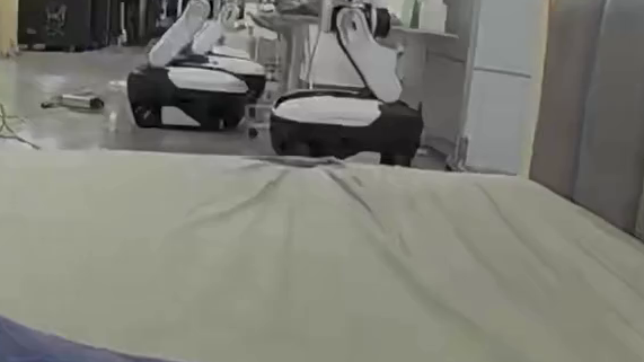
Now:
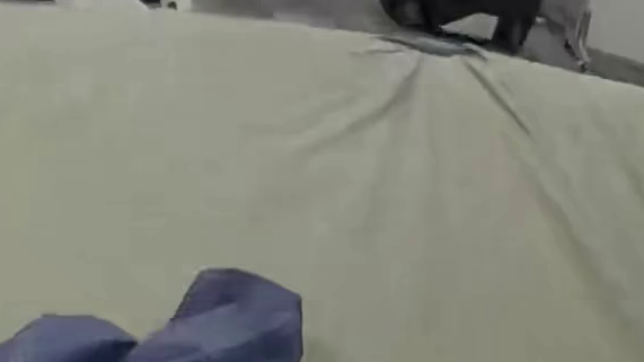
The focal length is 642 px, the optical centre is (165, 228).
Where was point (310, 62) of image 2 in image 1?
[196, 175]
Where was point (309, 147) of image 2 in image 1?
[193, 223]
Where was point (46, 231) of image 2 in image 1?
[6, 271]
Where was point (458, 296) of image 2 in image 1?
[300, 293]
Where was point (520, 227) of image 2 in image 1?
[352, 258]
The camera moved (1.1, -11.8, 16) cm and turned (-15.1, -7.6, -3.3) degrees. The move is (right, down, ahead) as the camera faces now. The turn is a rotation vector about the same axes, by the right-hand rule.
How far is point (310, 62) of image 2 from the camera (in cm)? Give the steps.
Match in image 1: (196, 175)
Lens distortion: too large to triangulate
Estimated depth ≈ 68.1 cm
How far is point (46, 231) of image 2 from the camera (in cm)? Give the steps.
Match in image 1: (6, 271)
Lens distortion: small
Corrected for the turn = (6, 271) rotated by (15.1, 7.6, 3.3) degrees = (95, 94)
Parallax in y = 94 - 231 = -137 px
Pixels from centre = 94 - 228 = -134 px
Depth = (focal length × move down - pixels from centre × move ahead) / parallax = (642 × (-11.8) - (-134) × 16) / (-137) = (-7575.6 - (-2144)) / (-137) = -5431.6 / (-137) = 39.6 cm
